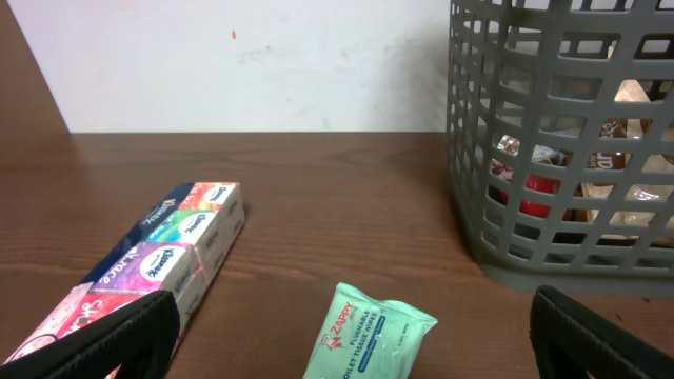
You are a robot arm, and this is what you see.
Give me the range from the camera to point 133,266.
~10.3 inches

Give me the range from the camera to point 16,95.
~22.5 inches

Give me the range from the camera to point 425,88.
~22.4 inches

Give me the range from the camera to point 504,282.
~12.1 inches

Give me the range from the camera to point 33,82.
~23.4 inches

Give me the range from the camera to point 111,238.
~15.2 inches

